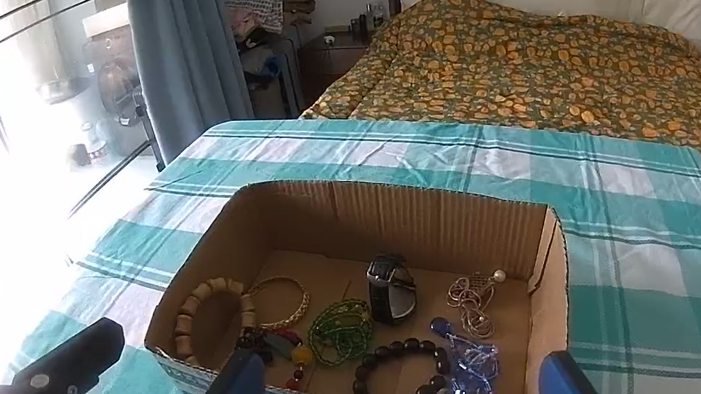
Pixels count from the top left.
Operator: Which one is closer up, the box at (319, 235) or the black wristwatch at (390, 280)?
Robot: The black wristwatch.
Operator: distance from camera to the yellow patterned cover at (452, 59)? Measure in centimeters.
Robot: 175.8cm.
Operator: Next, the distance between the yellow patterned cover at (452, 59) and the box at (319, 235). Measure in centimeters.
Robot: 155.9cm.
